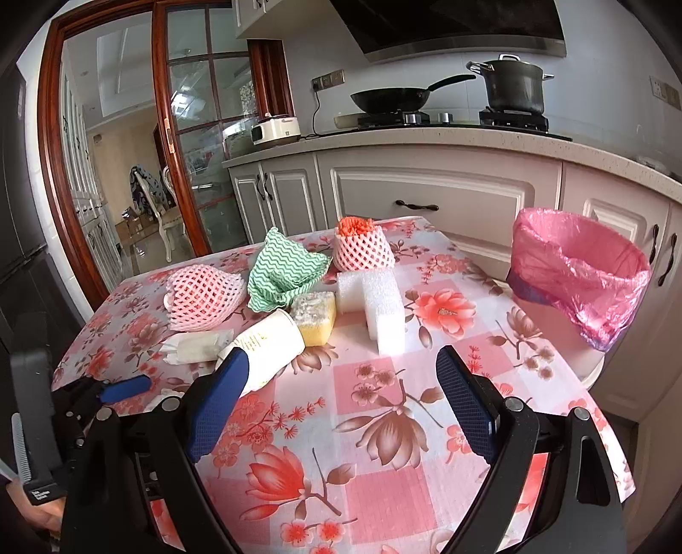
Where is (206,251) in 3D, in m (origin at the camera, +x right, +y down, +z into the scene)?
(-0.857, -0.192, 1.494)

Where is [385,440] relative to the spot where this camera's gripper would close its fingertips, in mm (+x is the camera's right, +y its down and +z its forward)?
(32, 87, 48)

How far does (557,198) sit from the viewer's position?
399mm

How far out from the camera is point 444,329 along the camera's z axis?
269 millimetres

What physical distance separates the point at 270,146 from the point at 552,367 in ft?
5.034

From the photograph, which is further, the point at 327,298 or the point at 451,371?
the point at 327,298

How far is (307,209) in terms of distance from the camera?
3.317ft

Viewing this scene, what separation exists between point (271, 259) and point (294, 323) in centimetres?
11.5

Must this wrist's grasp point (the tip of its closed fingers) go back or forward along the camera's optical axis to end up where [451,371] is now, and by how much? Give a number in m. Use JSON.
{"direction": "back", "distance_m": 0.033}

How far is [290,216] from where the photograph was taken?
1.114 m

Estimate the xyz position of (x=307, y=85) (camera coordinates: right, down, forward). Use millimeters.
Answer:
(-228, -1258, 1333)

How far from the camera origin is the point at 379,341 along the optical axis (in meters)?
0.248

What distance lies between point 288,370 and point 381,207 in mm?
625

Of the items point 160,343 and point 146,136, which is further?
point 146,136

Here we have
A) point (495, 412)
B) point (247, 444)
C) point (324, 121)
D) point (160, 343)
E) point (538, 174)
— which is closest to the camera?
point (495, 412)

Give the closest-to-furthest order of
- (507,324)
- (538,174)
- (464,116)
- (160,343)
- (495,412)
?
1. (495,412)
2. (507,324)
3. (160,343)
4. (538,174)
5. (464,116)

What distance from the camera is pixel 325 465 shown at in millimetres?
165

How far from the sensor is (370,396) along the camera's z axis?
21.5cm

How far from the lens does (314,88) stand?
1.309 meters

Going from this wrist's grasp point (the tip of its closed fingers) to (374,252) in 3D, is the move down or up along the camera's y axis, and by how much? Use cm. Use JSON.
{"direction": "up", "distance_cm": 7.6}

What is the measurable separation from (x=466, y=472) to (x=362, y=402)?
0.109m

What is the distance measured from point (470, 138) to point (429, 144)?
11.8 centimetres

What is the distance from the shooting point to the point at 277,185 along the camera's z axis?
1069 millimetres

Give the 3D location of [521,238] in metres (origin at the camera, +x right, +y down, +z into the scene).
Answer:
(0.241, -0.058, 0.293)

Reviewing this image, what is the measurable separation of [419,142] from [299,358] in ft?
1.802

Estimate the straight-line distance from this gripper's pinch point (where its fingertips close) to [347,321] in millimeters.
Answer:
176

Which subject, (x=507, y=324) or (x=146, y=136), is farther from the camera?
(x=146, y=136)
